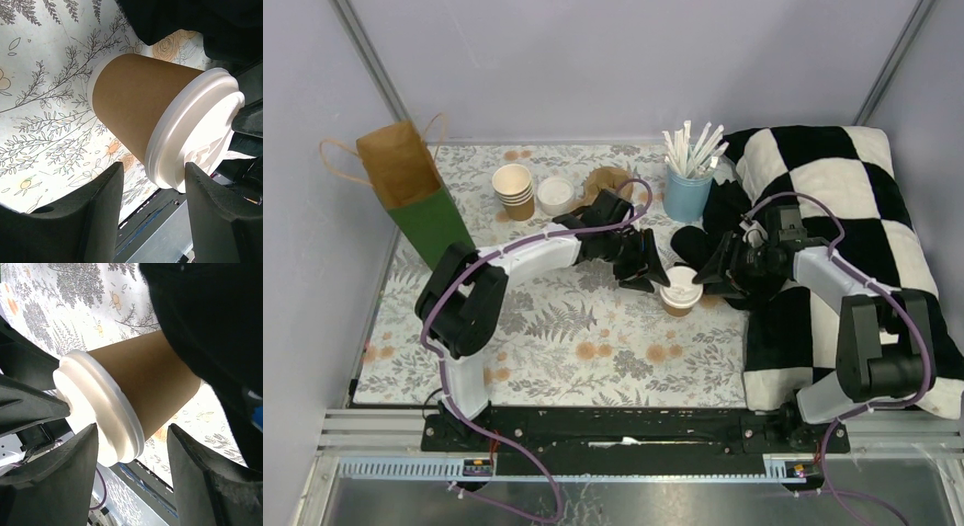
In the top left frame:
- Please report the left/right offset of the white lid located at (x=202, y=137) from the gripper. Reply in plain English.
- In the left-right direction, the white lid located at (x=202, y=137) is displaced from the claw by 2.9 centimetres right.
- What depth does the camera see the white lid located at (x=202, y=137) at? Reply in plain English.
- Measured from the camera, the white lid located at (x=202, y=137) is 14.6 centimetres away.
